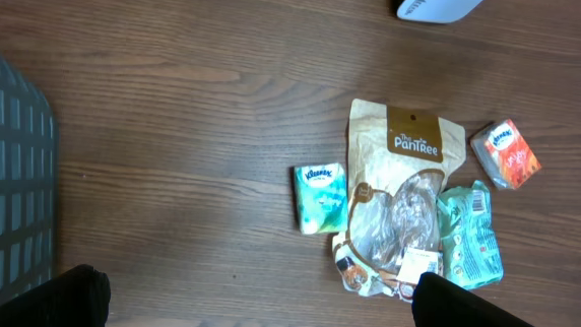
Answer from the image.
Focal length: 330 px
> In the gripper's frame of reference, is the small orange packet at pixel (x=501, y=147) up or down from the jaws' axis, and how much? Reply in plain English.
Go 8.1 cm down.
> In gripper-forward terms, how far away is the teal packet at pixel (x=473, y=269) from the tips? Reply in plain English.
Around 22.4 cm forward.
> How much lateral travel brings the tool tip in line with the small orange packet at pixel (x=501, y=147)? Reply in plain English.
I'd say 29.8 cm to the right.
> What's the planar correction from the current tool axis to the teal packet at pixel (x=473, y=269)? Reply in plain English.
It's 25.5 cm to the right and 20.5 cm down in the gripper's frame.
